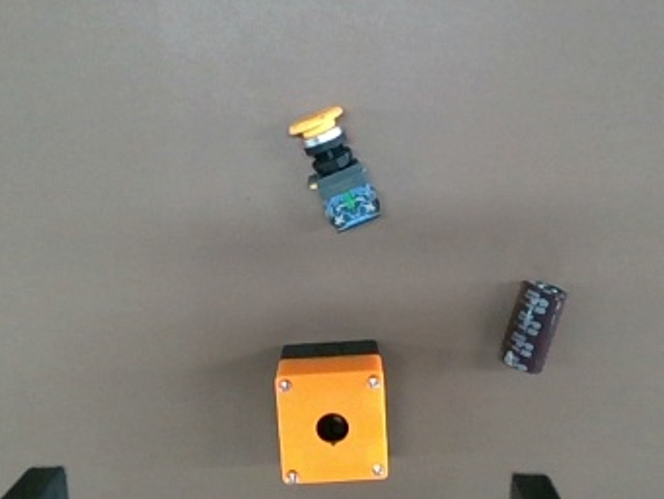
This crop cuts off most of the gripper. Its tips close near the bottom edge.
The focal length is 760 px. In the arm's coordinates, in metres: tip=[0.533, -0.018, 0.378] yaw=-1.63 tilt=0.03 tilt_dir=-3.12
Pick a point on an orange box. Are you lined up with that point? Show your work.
Orange box: pixel (330, 384)
Where the gripper would land: (324, 224)
Gap right in the picture ≈ 0.004 m
Gap up in the picture ≈ -0.098 m
Picture right, in the arm's axes = (cos(yaw), sin(yaw)) = (cos(-1.63), sin(-1.63)) = (-0.059, -0.998)
Picture up, in the arm's axes = (-sin(yaw), cos(yaw)) = (0.998, -0.059)
Move = gap right * picture right + gap up * picture up = 0.004 * (-0.059, -0.998) + (-0.098) * (0.998, -0.059) = (-0.098, 0.002) m
New position = tip + move = (0.533, -0.018) + (-0.098, 0.002) = (0.435, -0.016) m
Distance to move = sqrt((-0.098)^2 + 0.002^2) = 0.098 m
Lined up (within 0.02 m)? 0.098 >= 0.02, so no
